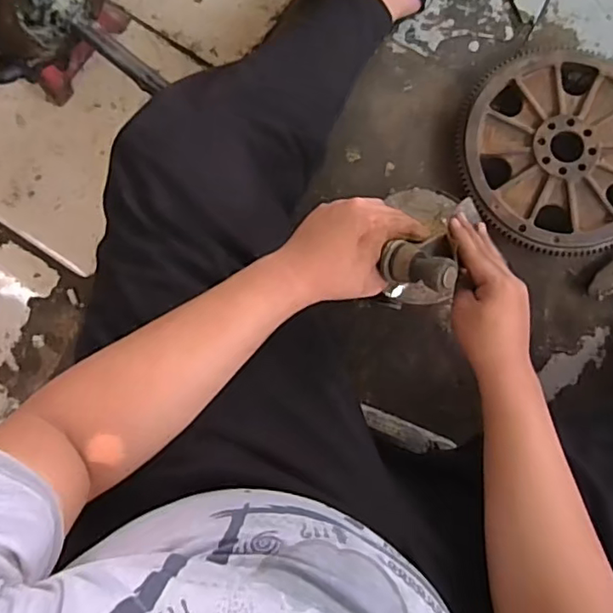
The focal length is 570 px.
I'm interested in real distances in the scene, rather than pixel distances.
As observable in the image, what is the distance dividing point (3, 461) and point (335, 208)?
32.3 cm

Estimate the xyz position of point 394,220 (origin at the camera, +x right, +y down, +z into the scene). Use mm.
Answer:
(82, -80, 515)

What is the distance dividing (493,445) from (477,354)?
0.261ft

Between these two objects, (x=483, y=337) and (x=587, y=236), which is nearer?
(x=483, y=337)

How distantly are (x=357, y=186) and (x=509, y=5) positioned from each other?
1.240 ft

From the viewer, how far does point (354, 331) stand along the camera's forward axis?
852mm

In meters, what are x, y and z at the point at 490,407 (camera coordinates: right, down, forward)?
(0.166, 0.090, 0.512)

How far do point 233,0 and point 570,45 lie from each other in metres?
0.539

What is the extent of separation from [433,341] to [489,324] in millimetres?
314

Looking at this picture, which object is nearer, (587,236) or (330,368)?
(330,368)

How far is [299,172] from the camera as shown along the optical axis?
0.716 m

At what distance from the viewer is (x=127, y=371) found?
466 mm

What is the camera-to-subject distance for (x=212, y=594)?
0.320 meters

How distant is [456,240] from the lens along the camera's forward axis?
556 millimetres

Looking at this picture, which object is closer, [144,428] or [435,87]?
[144,428]

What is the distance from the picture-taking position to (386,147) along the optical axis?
33.76 inches

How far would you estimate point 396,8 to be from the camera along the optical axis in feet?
2.534

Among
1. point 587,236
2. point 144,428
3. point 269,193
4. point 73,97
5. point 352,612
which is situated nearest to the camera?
point 352,612

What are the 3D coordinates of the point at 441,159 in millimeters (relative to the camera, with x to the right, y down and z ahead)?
(205, -223, 833)

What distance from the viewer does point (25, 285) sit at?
0.928 m

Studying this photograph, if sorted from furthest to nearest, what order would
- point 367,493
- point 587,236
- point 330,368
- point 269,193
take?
point 587,236 → point 269,193 → point 330,368 → point 367,493

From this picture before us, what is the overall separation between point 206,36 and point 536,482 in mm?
812

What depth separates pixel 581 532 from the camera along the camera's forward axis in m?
0.451
